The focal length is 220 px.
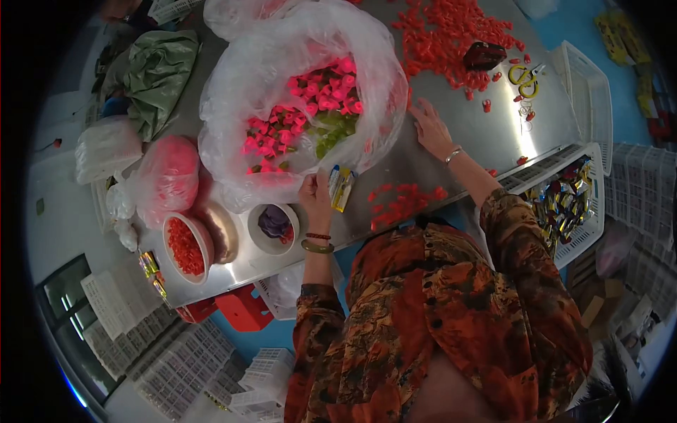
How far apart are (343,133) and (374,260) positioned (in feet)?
1.067

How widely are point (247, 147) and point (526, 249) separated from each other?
0.719m

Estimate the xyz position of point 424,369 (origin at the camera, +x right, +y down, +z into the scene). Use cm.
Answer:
(6.4, 15.0, 16.7)

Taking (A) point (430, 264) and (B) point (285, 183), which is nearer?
(A) point (430, 264)

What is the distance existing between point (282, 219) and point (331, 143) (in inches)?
10.59

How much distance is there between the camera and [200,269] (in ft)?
2.239

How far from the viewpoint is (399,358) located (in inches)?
7.70

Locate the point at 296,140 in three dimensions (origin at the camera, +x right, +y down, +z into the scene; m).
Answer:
(-0.176, -0.213, 0.570)

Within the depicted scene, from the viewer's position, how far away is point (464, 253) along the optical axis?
386 mm

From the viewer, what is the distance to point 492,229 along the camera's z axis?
1.133 ft

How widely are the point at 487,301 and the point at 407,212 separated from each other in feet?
1.241

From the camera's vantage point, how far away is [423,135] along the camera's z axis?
17.69 inches

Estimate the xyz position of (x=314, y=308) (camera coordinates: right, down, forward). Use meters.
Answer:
(-0.087, 0.179, 0.391)

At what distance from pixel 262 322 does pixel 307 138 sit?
1087 millimetres

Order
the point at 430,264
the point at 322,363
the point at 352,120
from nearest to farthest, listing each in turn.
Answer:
the point at 322,363 → the point at 430,264 → the point at 352,120

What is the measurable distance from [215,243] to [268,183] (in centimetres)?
43.1

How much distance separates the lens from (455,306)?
0.736 ft

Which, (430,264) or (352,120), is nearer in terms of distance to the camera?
(430,264)

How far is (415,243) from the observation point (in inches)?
16.31

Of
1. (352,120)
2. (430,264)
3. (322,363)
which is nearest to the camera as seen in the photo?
(322,363)

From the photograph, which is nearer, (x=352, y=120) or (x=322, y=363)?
(x=322, y=363)

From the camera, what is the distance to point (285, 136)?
21.11 inches

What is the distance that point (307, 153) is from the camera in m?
0.567
